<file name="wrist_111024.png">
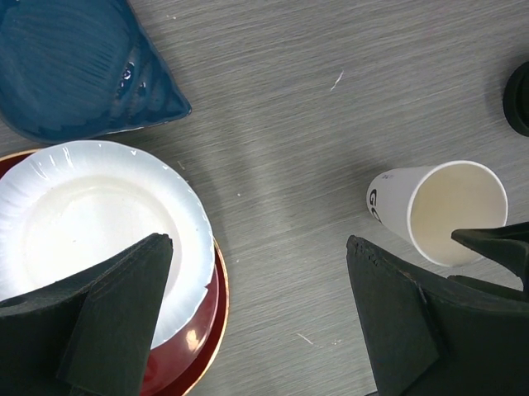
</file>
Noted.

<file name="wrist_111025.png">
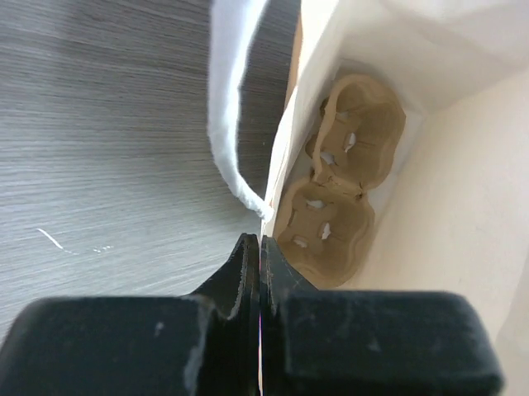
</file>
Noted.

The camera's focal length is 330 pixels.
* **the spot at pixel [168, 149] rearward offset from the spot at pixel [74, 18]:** 7.9 cm
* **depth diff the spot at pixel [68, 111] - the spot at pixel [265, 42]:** -7.7 cm
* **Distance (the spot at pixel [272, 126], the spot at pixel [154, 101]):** 12.8 cm
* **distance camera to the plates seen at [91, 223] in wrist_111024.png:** 32.0 cm
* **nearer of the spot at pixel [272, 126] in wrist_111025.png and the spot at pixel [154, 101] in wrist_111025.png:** The spot at pixel [154, 101] in wrist_111025.png
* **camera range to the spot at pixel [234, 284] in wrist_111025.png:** 8.6 cm
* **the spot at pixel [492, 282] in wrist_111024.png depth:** 39.8 cm
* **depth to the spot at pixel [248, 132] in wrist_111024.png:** 33.9 cm
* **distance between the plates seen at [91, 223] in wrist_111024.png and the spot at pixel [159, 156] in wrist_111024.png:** 9.4 cm
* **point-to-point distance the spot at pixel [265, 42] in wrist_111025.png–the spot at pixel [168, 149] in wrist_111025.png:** 12.3 cm
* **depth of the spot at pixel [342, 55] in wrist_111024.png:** 33.9 cm
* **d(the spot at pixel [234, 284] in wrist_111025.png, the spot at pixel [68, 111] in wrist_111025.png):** 17.7 cm
